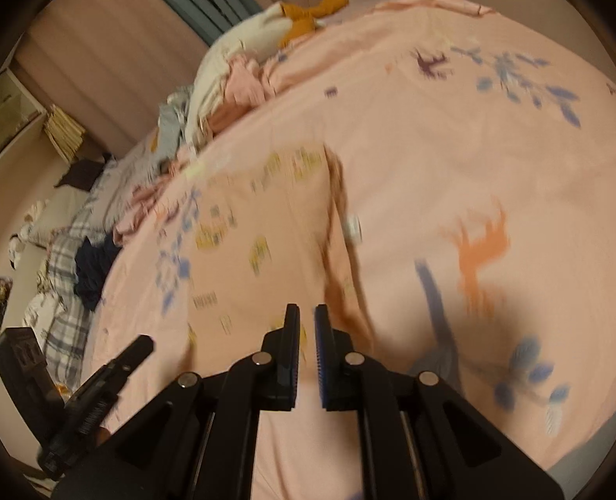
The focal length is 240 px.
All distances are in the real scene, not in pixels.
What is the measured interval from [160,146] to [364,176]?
68.5 centimetres

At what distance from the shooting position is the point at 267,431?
14.0 cm

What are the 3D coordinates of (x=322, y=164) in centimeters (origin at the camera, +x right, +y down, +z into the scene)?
(1.3, -7.7, 20.7)

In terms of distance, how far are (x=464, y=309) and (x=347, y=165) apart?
0.177m

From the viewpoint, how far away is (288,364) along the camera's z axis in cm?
7.8

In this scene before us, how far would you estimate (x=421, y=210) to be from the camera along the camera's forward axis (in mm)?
167

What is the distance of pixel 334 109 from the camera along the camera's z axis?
0.311m

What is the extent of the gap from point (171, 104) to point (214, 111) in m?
0.296

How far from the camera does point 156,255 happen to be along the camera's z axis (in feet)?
1.355

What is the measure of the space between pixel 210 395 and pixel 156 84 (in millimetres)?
1632

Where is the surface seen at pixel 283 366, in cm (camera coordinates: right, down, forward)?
(-0.8, 4.1, 7.8)

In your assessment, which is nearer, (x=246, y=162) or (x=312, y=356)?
(x=312, y=356)

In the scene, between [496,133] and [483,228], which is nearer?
[483,228]

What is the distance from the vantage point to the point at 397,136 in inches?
8.60

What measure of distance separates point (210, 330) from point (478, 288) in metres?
0.226

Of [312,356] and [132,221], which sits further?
[132,221]

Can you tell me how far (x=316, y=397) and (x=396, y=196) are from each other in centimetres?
16.5

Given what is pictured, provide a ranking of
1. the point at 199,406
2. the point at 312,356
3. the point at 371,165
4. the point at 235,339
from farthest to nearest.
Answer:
the point at 371,165, the point at 235,339, the point at 312,356, the point at 199,406

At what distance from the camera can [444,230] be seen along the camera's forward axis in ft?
0.489

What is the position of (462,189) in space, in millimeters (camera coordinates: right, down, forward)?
(119, -47, 154)

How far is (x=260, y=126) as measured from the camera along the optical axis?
1.391 feet

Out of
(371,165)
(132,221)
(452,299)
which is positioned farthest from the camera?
(132,221)

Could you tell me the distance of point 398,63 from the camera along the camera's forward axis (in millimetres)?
286
